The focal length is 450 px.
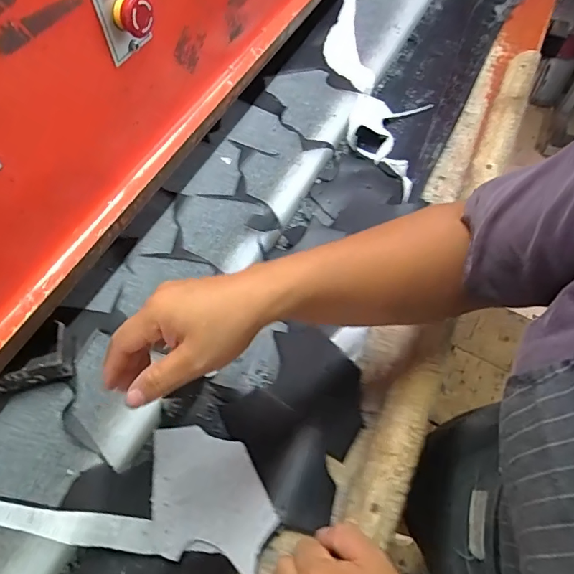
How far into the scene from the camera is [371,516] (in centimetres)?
38.8

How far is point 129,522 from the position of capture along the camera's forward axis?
413 millimetres

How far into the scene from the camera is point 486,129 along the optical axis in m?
0.627

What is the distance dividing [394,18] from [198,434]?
76.2cm

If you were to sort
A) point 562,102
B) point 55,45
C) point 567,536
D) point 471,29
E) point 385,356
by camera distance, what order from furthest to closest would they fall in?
point 562,102 → point 471,29 → point 385,356 → point 55,45 → point 567,536

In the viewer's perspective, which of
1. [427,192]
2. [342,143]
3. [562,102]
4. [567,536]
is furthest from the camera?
[562,102]

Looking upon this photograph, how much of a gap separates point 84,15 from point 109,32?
0.035m

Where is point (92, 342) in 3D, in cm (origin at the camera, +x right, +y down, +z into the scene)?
(-21.1, 5.9, 48.1)

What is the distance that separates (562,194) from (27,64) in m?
0.408

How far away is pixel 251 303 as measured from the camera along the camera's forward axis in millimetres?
318

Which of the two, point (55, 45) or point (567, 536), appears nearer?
point (567, 536)

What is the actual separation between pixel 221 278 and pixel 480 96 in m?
0.577

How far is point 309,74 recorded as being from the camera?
0.720m

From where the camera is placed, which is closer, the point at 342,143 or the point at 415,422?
the point at 415,422

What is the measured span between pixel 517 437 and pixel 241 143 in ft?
1.645

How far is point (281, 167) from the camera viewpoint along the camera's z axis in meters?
0.618

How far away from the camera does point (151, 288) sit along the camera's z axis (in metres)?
0.517

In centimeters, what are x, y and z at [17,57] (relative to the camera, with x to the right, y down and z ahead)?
(-21.6, -18.4, 33.0)

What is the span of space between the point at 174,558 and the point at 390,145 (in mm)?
575

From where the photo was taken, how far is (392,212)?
595 mm

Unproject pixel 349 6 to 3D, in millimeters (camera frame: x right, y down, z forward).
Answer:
(117, -530, 817)

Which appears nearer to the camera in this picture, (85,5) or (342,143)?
(85,5)

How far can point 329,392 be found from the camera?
47.6cm
